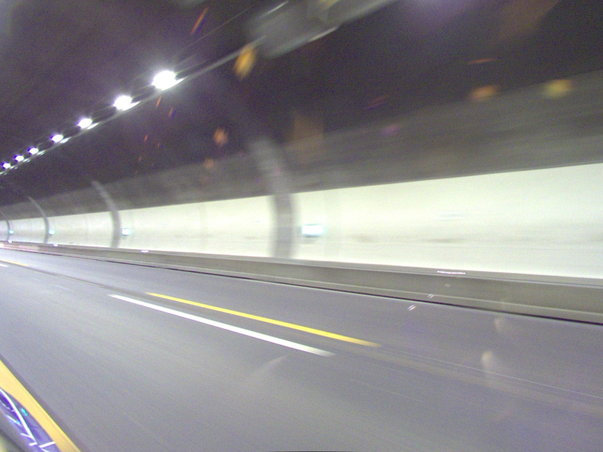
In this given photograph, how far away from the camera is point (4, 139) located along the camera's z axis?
29.7 m

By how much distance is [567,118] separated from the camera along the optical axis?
381 inches

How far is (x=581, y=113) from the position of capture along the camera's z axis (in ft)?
30.9

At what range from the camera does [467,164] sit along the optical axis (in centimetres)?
1184

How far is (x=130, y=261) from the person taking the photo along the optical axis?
12.6 meters

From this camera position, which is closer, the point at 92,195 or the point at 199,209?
the point at 199,209

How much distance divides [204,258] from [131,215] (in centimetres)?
1968

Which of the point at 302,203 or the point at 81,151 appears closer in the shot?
the point at 302,203

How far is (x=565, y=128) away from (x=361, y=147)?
253 inches

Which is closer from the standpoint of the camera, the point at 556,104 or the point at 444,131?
the point at 556,104

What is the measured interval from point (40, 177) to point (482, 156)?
41241 millimetres

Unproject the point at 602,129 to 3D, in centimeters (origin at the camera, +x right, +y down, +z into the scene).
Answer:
(767, -240, 932)

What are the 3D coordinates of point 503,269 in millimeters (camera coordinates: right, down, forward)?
(3496, 729, 6378)

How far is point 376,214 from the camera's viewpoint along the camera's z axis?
1441cm

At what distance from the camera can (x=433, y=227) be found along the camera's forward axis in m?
12.8

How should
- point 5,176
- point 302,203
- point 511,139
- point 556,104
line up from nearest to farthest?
point 556,104
point 511,139
point 302,203
point 5,176

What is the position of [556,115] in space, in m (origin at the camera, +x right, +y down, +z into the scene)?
(6.81, -2.88, 9.77)

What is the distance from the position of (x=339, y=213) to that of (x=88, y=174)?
80.0 ft

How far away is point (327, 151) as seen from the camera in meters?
15.2

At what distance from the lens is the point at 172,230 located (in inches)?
995

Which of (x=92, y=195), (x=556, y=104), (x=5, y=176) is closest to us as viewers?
(x=556, y=104)

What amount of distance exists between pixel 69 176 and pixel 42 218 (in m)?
17.5

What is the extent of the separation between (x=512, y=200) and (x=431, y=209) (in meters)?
2.55
